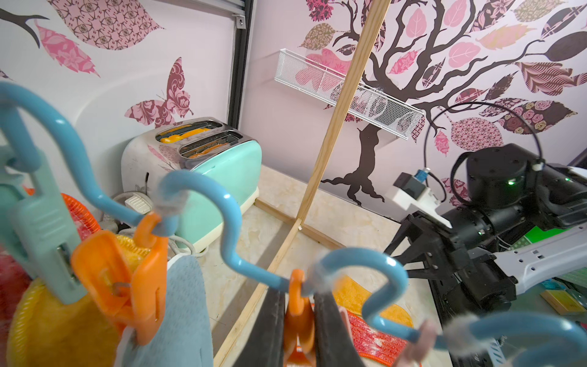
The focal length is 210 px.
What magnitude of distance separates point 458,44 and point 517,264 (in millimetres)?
494

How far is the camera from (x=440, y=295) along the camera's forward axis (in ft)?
1.686

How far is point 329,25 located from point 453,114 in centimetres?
43.3

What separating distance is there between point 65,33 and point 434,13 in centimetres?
73.1

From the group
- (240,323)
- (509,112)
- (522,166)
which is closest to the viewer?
(522,166)

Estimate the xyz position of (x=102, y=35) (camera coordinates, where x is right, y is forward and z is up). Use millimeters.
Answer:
(-307, 324, 208)

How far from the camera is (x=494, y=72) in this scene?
532mm

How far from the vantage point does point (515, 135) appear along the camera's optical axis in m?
0.583

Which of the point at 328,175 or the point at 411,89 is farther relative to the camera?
the point at 328,175

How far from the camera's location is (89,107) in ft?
1.121

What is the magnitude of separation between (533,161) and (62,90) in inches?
25.82

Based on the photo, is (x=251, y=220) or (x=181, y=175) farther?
(x=251, y=220)

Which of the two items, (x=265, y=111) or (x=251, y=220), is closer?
(x=251, y=220)

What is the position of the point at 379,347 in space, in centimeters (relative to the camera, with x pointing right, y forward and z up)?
(15.8, 38.6, -30.4)

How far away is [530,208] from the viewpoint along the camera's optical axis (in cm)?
28.9

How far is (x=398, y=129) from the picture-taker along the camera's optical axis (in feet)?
2.131

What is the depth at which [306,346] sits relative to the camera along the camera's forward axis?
77 millimetres

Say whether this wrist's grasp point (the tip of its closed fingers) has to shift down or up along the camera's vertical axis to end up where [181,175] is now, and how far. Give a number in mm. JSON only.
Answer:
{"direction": "up", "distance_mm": 50}

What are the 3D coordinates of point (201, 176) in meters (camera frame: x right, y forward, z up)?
(-0.032, 0.070, 0.000)

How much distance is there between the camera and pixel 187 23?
0.463 metres

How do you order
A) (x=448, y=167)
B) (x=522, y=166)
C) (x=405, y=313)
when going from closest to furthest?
(x=522, y=166), (x=405, y=313), (x=448, y=167)

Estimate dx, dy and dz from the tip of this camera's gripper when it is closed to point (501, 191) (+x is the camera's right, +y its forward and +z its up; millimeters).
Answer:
(271, 174, 30)

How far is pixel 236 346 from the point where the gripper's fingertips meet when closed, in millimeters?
331

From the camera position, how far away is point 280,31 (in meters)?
0.623

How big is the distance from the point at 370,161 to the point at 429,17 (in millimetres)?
397

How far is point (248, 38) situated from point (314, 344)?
760mm

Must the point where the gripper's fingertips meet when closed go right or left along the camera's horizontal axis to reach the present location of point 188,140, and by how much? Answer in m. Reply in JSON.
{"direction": "left", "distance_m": 0.211}
